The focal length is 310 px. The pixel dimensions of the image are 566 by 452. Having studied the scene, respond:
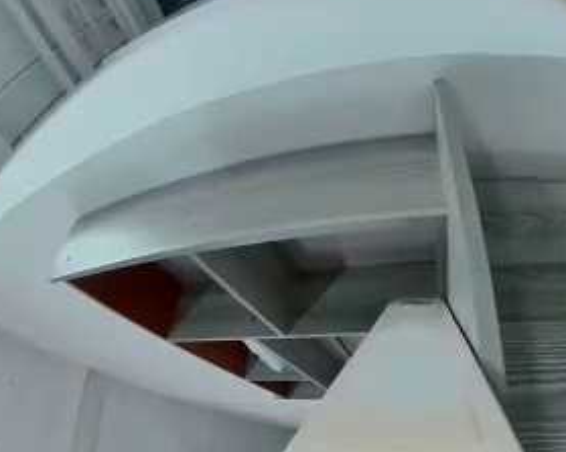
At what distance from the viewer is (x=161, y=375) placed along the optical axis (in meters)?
1.618

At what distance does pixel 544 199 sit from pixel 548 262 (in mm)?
83

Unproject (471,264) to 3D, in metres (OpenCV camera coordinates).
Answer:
(0.093, 0.016, 0.135)

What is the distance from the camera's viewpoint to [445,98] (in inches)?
10.04

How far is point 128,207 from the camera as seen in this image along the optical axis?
48.6cm

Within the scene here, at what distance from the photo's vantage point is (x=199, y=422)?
2.556 m

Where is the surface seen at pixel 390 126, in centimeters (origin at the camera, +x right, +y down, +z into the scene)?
(11.2, -11.5, 33.7)

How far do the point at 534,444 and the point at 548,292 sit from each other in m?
0.122

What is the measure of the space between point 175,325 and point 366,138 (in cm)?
52.4

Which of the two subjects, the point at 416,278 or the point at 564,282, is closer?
the point at 564,282

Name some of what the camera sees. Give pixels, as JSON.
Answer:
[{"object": "folder", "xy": [398, 396]}]

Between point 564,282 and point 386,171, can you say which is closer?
point 564,282

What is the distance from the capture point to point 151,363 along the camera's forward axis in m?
1.383

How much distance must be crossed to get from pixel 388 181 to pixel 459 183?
4.69 inches

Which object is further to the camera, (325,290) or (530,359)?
(325,290)

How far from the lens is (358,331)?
45.9 centimetres

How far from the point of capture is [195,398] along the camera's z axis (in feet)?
7.116

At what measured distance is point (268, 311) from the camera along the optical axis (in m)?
0.481
